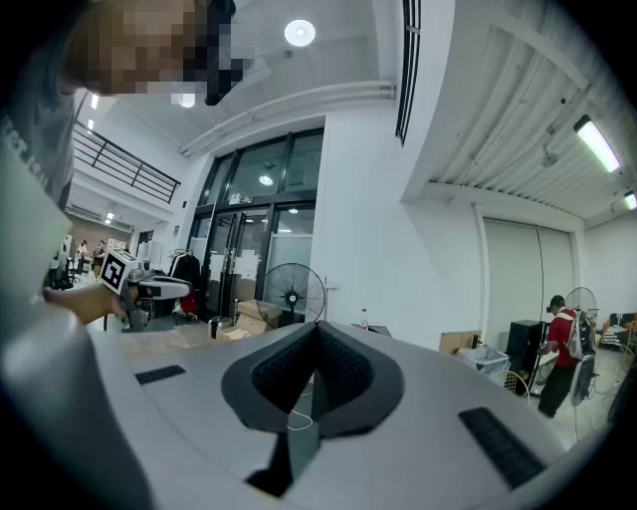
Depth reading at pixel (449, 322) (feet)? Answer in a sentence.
Seen from the camera, pixel (449, 322) lies at a depth of 4.6 feet.

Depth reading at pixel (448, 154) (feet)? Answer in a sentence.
Seen from the camera, pixel (448, 154) lies at a depth of 3.8 feet.

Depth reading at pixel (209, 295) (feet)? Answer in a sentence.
Seen from the camera, pixel (209, 295) lies at a depth of 9.4 feet.

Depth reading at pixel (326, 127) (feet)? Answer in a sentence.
Seen from the camera, pixel (326, 127) lies at a depth of 7.8 feet.

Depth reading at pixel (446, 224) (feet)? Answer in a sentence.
Seen from the camera, pixel (446, 224) lies at a depth of 5.3 feet.

